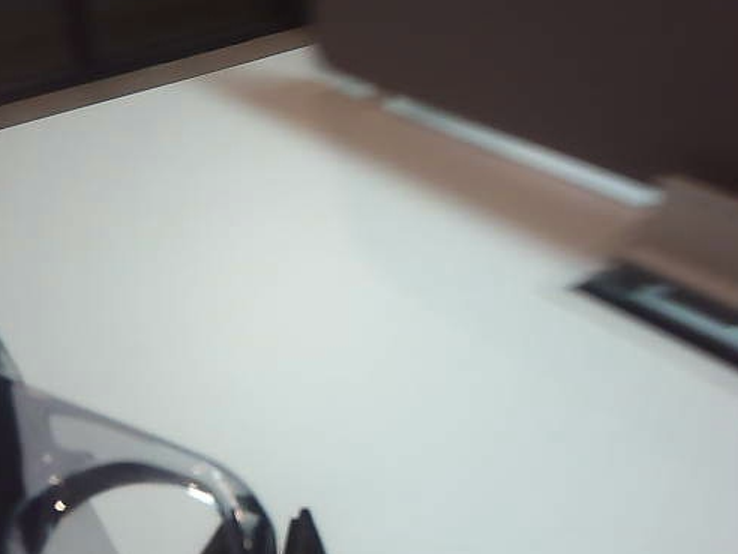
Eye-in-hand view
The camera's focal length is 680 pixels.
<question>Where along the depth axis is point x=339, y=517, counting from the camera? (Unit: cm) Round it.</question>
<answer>32 cm</answer>
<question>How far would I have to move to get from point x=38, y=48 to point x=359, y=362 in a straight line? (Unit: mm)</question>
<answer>2072 mm</answer>
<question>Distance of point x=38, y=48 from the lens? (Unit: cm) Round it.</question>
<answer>205 cm</answer>
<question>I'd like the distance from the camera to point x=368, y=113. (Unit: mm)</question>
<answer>724 mm</answer>
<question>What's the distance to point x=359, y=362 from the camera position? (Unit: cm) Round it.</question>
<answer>41 cm</answer>
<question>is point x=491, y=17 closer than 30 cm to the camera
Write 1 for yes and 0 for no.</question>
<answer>0</answer>
